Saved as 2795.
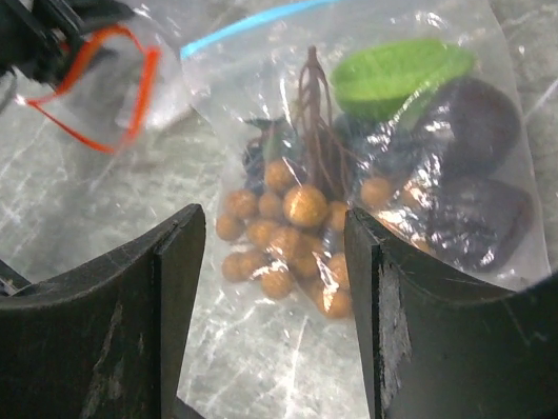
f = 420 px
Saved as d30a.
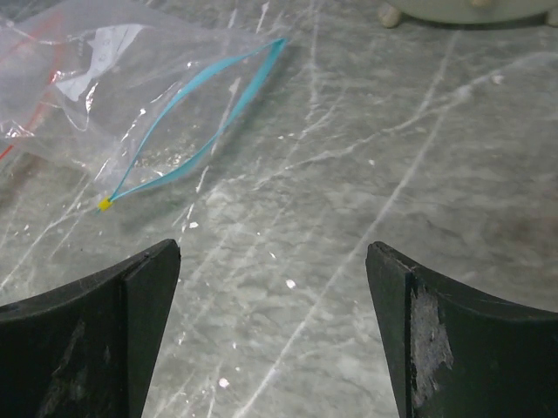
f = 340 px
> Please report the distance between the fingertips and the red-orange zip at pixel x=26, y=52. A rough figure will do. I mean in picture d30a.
Roughly 42 cm.
